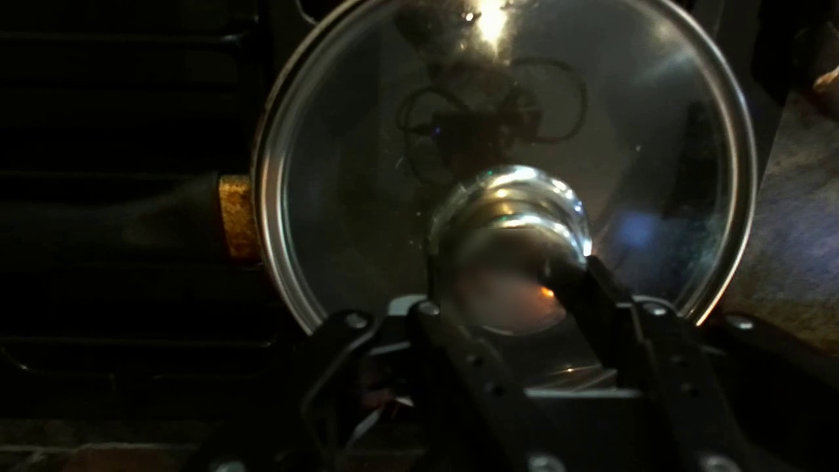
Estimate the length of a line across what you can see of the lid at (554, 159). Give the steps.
Actual size ≈ 18.9 cm
Edges: (254, 167), (753, 155)
Apparent size = √((753 - 254)² + (167 - 155)²) = 499 px
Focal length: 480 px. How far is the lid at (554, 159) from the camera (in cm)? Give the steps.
Distance = focal length · actual size / apparent size = 480 · 18.9 / 499 = 18.2 cm
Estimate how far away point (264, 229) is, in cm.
18.8
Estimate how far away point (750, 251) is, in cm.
32.8
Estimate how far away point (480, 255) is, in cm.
15.7
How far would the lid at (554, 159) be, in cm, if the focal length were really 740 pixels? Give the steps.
Distance = focal length · actual size / apparent size = 740 · 18.9 / 499 = 28.0 cm
